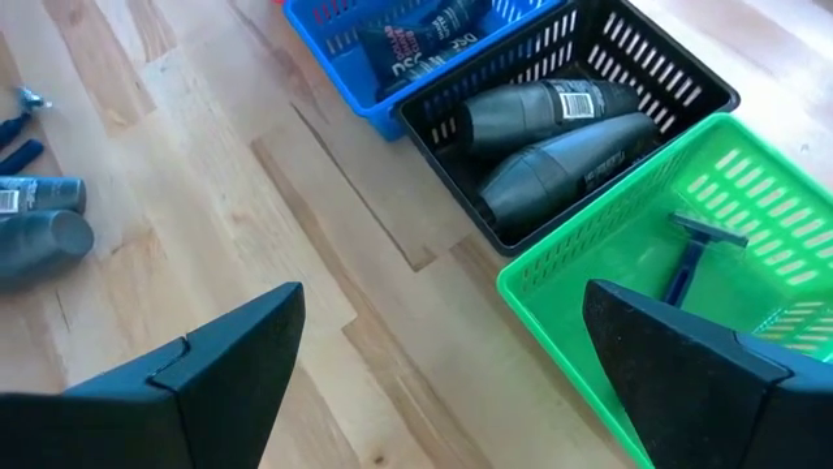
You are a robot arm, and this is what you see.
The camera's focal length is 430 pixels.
How much space is there between your fingertips and the razor in centimetres? 20.0 cm
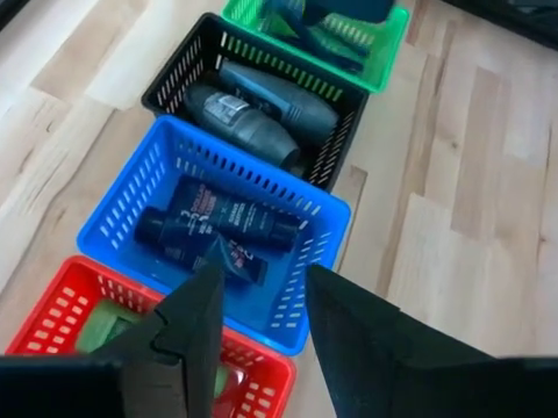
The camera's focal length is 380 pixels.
How much space is there between your fingertips and the blue basket seen at column 123, row 199 in centimetres? 17.1 cm
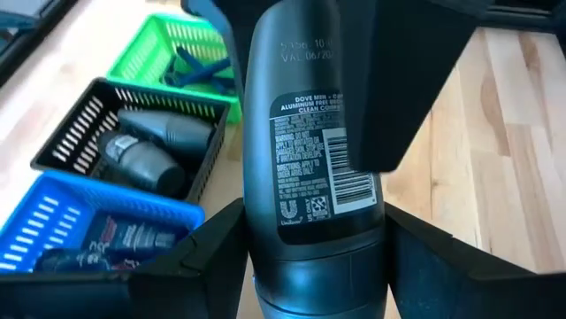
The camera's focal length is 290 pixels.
How much space is there between your fingertips and the dark grey toiletry bottle seen at column 314, row 151 in centimetres? 3.8 cm
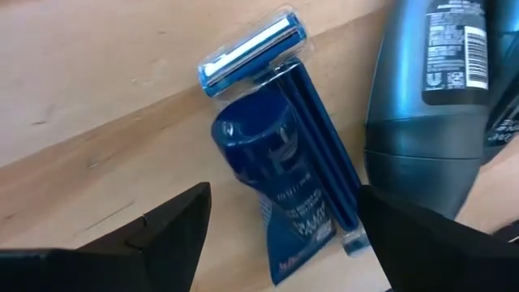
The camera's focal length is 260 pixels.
How much space is there between your fingertips and the small blue tube seen at column 276, row 178 in centimetres? 2.3 cm
